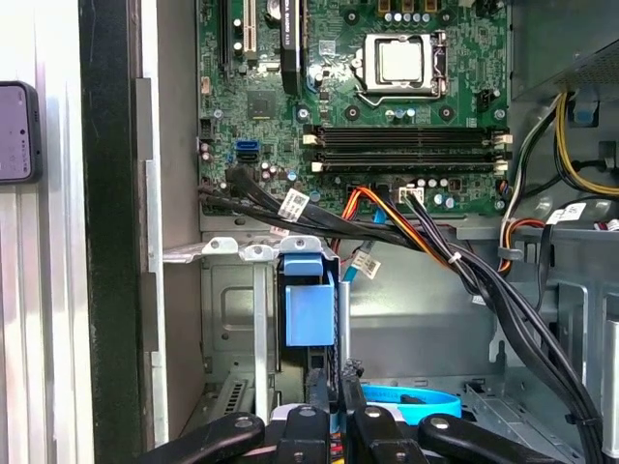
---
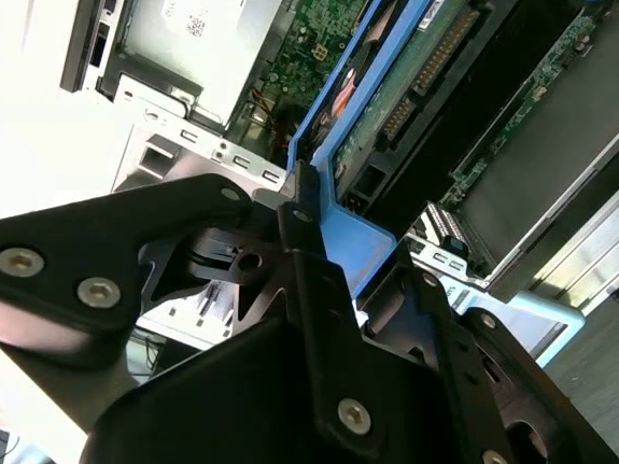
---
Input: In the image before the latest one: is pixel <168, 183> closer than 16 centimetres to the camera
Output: no
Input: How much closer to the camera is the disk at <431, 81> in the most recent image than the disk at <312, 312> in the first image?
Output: 4.6 centimetres
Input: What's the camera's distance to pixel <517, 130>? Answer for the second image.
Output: 42.7 centimetres
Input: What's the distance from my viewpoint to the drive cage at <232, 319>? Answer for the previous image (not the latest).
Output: 31.8 centimetres
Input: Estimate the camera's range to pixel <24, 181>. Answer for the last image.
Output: 48.6 centimetres
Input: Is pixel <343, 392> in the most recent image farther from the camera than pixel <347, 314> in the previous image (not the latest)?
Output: no
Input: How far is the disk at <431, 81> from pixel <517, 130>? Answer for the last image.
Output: 36.0 centimetres
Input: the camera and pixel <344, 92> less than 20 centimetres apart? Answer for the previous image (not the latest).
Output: no
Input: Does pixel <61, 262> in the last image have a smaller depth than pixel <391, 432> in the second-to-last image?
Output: yes
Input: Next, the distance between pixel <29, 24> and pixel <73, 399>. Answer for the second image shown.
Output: 46.9 centimetres
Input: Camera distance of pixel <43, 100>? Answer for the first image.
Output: 30.8 centimetres
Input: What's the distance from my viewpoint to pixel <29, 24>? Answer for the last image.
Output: 40.5 centimetres
